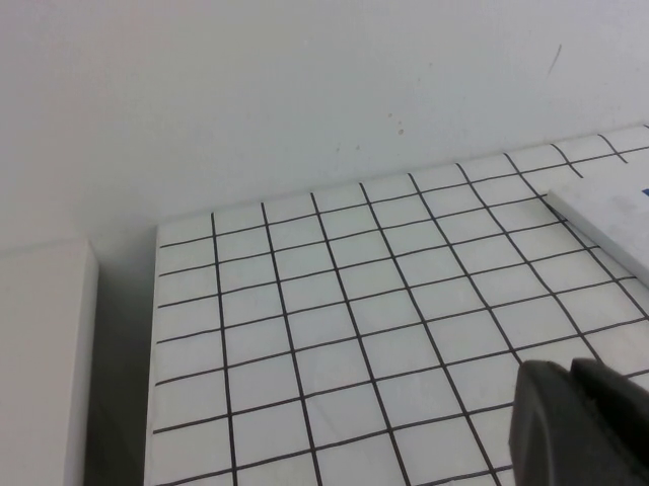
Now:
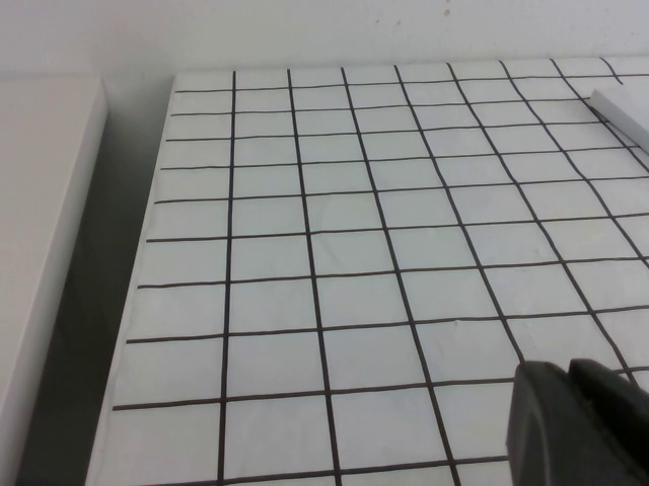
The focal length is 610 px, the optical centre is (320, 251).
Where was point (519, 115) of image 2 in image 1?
[482, 225]
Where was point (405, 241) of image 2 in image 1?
[391, 392]
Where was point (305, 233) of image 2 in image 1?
[298, 396]
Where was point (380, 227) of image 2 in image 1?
[367, 378]
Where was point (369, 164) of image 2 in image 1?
[349, 304]
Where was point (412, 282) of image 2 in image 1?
[403, 441]
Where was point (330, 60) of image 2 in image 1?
[299, 188]
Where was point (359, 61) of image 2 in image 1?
[326, 184]
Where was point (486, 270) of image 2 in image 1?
[470, 416]
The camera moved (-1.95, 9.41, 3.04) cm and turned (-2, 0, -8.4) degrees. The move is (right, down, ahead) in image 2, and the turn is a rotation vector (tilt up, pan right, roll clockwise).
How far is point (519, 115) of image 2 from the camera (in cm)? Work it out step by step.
Match in image 1: (482, 225)
Lens distortion: small
Without the rotation = (482, 225) rotated by (2, 0, 8.4) degrees = (486, 228)
Disparity in y = 228 - 115 = 113 px
Pixels from centre = 228 - 251 = -23 px
Depth = (focal length * move down - pixels from centre * move ahead) / disparity = (610 * 9.41 - (-23) * 3.04) / 113 = (5740.1 - (-69.92)) / 113 = 5810.02 / 113 = 51.4 cm
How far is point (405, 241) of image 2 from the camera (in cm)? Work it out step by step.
Match in image 1: (391, 392)
Lens distortion: small
Without the rotation = (391, 392) rotated by (2, 0, 8.4) degrees = (371, 379)
Disparity in y = 379 - 241 = 138 px
Pixels from centre = 379 - 251 = 128 px
Depth = (focal length * move down - pixels from centre * move ahead) / disparity = (610 * 9.41 - 128 * 3.04) / 138 = (5740.1 - 389.12) / 138 = 5350.98 / 138 = 38.8 cm
